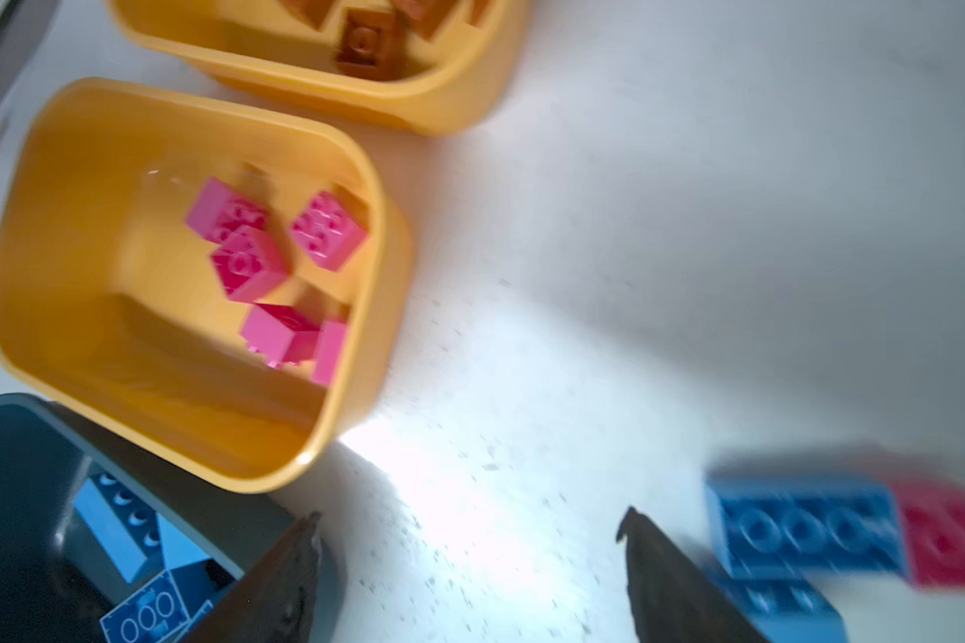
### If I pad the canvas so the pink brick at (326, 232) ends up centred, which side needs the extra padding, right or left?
Left.

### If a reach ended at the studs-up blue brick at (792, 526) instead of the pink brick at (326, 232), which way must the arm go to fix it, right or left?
Left.

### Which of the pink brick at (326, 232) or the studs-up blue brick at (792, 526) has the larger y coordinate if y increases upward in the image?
The pink brick.

